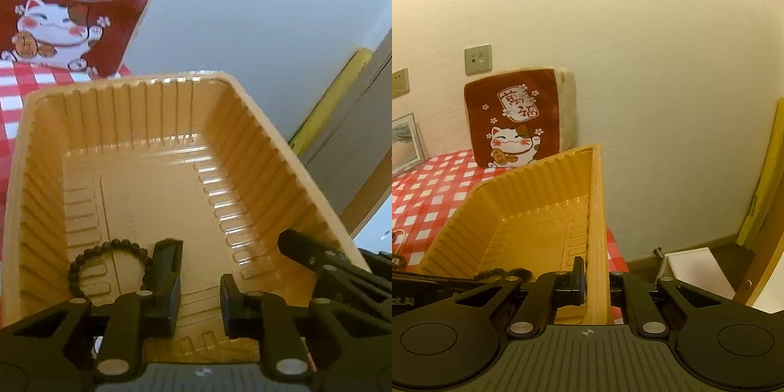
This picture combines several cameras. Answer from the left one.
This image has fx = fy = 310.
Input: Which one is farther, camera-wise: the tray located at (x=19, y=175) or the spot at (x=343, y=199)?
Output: The spot at (x=343, y=199), I'd say.
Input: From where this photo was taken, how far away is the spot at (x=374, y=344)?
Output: That's 0.059 meters.
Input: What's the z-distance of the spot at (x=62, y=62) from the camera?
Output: I'd say 0.382 meters.
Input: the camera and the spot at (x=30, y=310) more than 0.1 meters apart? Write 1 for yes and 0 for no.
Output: 1
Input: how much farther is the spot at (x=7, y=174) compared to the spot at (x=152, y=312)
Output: Roughly 0.149 meters.
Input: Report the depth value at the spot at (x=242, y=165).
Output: It's roughly 0.281 meters from the lens.
